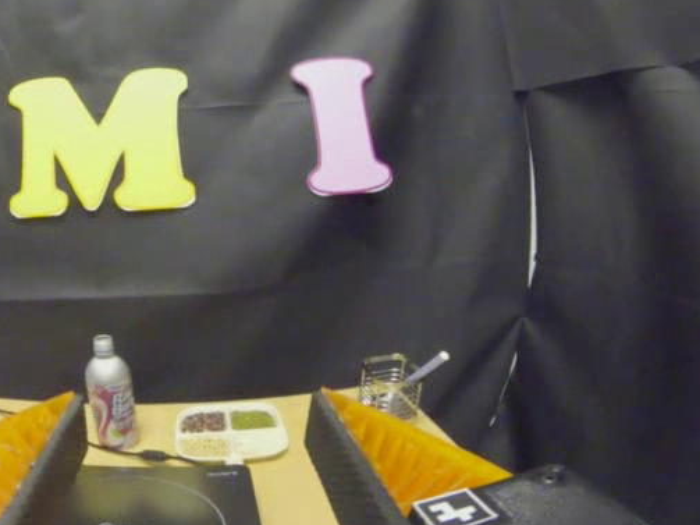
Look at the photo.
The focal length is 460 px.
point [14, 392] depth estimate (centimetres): 67.9
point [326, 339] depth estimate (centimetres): 90.2
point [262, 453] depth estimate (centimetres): 56.2
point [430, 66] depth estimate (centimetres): 91.1
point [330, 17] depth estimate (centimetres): 83.7
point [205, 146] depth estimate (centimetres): 77.6
